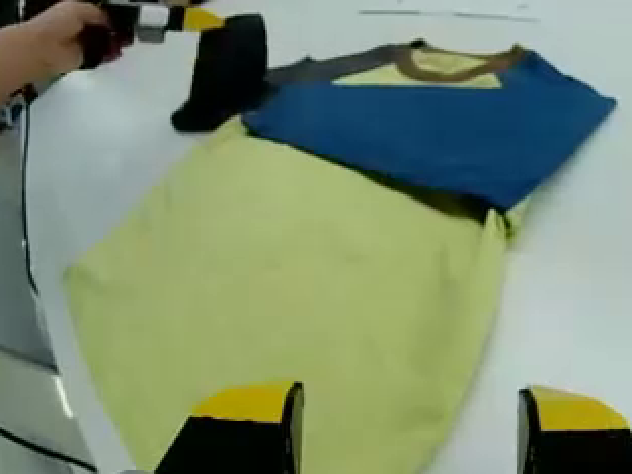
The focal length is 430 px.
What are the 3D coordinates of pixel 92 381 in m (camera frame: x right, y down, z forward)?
(-0.168, 0.109, 0.274)

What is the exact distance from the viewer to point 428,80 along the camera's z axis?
35.1cm

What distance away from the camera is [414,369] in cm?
18.7

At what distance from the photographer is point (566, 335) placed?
6.40 inches

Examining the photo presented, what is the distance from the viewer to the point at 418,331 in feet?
0.65

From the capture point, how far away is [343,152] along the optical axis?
0.32 meters

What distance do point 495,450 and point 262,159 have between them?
27.8 cm

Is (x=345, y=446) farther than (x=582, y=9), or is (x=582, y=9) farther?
(x=582, y=9)

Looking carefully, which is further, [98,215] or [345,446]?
[98,215]

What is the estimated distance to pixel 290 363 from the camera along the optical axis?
0.22 meters

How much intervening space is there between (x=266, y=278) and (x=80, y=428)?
7.19 inches

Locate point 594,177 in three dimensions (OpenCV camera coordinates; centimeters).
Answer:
(16.2, -3.2, 21.2)

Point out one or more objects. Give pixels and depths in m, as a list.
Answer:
- garment (339, 215): 0.268 m

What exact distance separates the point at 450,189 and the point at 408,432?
140 millimetres

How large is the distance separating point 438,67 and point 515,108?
11.0cm

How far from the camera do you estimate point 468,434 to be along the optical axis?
158 millimetres

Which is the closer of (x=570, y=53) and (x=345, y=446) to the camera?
(x=345, y=446)

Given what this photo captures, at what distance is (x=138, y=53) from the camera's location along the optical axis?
0.95 meters
